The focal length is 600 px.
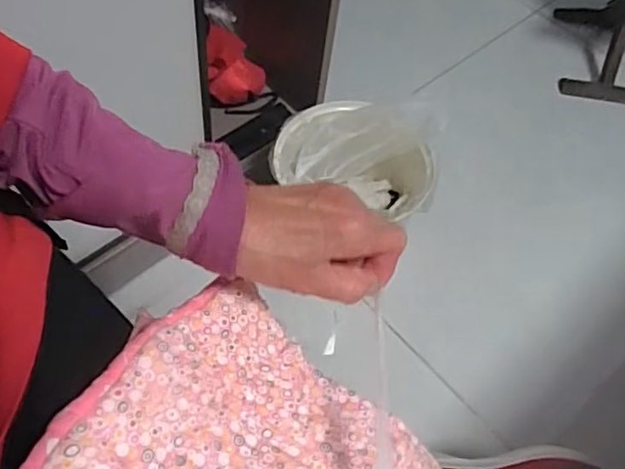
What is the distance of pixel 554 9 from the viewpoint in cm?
140.0

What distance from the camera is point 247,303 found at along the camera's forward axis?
1.224 feet

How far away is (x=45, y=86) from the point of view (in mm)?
287

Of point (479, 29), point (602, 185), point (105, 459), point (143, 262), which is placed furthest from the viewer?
point (479, 29)

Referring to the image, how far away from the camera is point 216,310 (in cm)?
35.9

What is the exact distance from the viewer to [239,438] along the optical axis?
32.9 centimetres

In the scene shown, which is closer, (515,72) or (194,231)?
(194,231)

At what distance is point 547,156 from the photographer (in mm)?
1229

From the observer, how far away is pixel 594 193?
1206 millimetres

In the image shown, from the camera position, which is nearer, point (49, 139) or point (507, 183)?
point (49, 139)

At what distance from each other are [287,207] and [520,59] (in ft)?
3.771

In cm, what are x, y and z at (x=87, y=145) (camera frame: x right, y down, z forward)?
(-11.4, -4.5, 29.4)

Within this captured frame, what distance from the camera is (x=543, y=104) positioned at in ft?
4.149

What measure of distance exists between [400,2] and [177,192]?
1.649 meters

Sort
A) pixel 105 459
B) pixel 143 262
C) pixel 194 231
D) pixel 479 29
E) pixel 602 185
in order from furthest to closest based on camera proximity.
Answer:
pixel 479 29
pixel 602 185
pixel 143 262
pixel 194 231
pixel 105 459

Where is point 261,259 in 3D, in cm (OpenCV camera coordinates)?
(-2.7, 1.3, 31.7)

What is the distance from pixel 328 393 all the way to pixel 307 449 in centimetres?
5.0

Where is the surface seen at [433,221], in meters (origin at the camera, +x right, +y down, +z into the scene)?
(0.232, -0.029, 1.217)

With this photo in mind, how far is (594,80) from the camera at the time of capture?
1.259m

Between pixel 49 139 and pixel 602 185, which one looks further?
pixel 602 185

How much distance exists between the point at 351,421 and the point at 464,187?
0.912 metres

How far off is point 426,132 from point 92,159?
61.0 centimetres

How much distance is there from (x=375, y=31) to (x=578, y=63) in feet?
2.328
